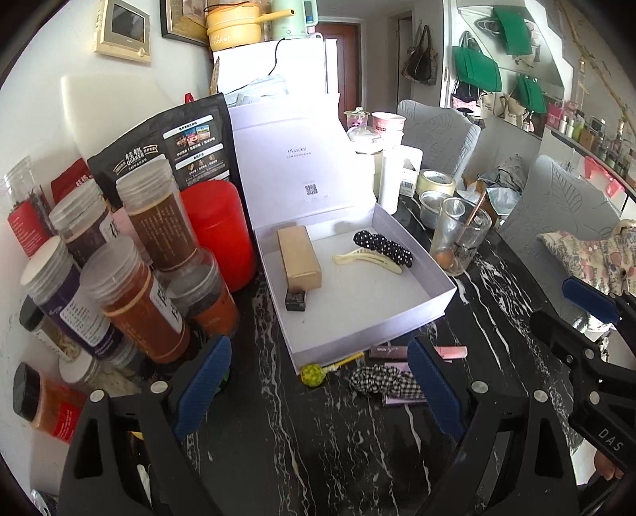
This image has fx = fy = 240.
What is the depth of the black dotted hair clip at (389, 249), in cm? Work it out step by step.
True size: about 9.7 cm
Edges: (356, 233), (412, 260)
Size in pixels = sqrt((412 - 356)^2 + (260 - 233)^2) = 62 px
Distance from the camera = focal length * true size / size in pixels = 240 * 9.7 / 62 = 37.5 cm
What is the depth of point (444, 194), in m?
0.458
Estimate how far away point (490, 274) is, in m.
0.365
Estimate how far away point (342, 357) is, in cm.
28.2
